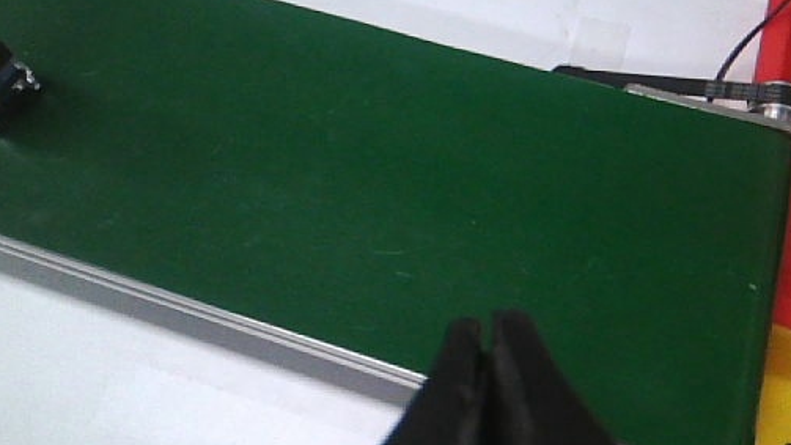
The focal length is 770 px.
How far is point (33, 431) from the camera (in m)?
0.342
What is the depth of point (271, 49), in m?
0.358
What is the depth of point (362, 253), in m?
0.308
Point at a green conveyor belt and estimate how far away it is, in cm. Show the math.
Pixel: (353, 184)
Edge pixels: (19, 116), (770, 309)
Span in pixels = √((770 - 19)² + (309 - 116)²) = 775 px
Real span ≈ 32.4 cm
Depth = focal length · real span / span in pixels = 770 · 32.4 / 775 = 32.2 cm
